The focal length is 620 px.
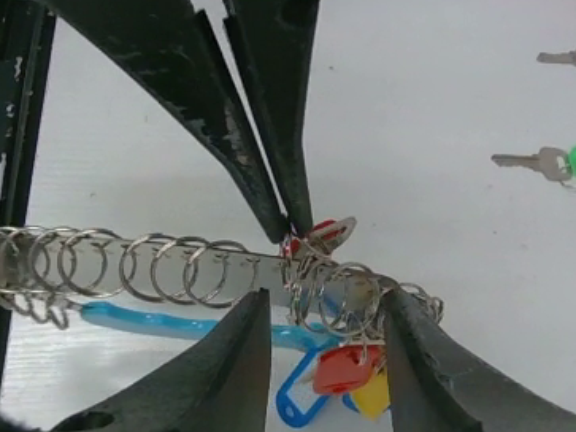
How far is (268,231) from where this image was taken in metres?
0.17

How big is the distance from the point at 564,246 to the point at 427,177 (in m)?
0.09

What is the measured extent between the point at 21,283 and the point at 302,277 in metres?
0.08

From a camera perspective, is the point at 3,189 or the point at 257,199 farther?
the point at 3,189

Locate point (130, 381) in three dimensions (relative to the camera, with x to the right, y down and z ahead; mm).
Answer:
(-76, 81, 307)

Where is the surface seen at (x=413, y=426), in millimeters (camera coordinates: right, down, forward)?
(19, 33, 94)

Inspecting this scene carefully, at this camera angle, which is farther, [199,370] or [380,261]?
[380,261]

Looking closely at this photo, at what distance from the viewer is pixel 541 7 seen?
453 mm

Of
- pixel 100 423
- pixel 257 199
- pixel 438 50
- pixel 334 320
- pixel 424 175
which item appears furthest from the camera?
pixel 438 50

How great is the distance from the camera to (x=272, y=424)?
30.2 cm

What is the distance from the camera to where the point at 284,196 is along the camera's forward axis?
0.529 feet

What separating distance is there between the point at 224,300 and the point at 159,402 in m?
0.10

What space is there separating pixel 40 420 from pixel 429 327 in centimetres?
24.3

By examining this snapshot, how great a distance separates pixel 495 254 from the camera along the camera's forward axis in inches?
13.95

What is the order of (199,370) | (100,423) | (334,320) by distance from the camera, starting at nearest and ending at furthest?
(100,423)
(199,370)
(334,320)

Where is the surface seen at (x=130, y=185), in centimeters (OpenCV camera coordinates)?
(-8.8, -1.7, 35.6)

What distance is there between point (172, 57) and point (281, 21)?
21 mm

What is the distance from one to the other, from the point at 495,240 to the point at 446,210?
34mm

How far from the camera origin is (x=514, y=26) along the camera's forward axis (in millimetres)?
441

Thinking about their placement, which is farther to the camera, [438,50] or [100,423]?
[438,50]

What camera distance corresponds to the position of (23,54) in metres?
0.39

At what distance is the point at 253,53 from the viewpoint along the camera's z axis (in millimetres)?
120

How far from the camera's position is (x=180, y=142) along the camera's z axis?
0.37 metres
